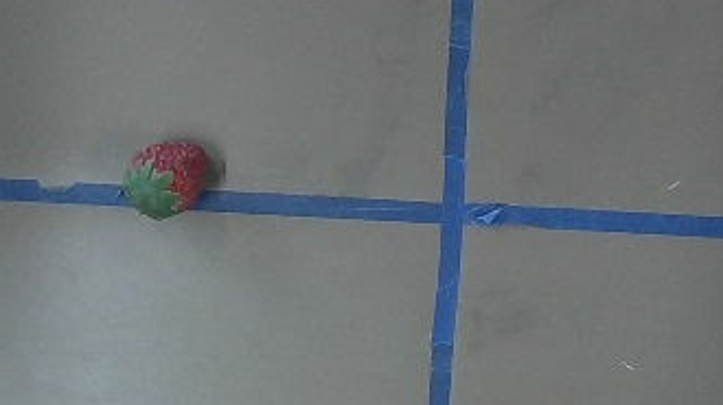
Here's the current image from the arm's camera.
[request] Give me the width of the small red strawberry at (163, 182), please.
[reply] 34 millimeters
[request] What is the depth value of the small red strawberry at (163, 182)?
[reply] 435 millimeters
